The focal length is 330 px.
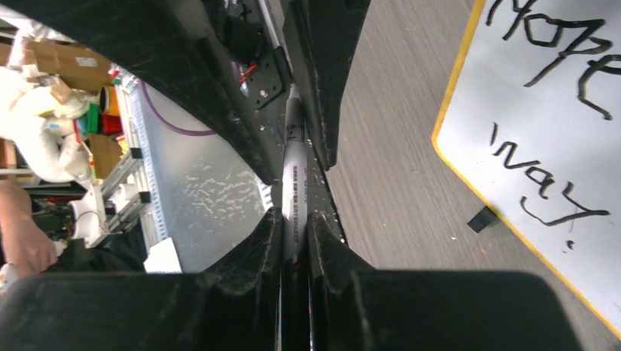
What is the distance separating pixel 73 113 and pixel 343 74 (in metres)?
3.21

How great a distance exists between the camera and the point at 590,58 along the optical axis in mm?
150

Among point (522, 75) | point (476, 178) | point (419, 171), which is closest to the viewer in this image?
point (522, 75)

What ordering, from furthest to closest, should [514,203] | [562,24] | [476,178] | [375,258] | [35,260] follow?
[35,260] > [375,258] > [476,178] > [514,203] > [562,24]

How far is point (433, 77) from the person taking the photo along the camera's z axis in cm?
34.6

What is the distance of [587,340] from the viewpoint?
27.2 centimetres

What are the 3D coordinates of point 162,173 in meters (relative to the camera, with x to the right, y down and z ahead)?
(-0.339, -0.004, 0.741)

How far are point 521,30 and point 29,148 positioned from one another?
3.39 m

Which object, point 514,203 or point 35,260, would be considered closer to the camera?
point 514,203

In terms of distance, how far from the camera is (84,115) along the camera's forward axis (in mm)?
2667

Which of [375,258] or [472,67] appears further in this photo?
[375,258]

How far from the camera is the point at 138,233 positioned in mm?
868

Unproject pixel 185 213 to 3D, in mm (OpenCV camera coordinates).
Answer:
(-261, 79, 679)

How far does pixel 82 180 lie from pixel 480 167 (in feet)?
10.91

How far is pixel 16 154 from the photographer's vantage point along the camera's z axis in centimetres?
290.8

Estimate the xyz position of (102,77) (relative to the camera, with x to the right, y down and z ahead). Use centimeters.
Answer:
(-170.9, -80.7, 263.2)

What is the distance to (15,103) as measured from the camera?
264.4cm

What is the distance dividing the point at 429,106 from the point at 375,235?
16.0 cm

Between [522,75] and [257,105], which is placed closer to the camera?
[522,75]

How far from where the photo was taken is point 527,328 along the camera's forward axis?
31 mm

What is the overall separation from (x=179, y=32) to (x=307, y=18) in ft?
0.10

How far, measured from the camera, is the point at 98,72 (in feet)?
8.57

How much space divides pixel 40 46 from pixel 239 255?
3.23 metres
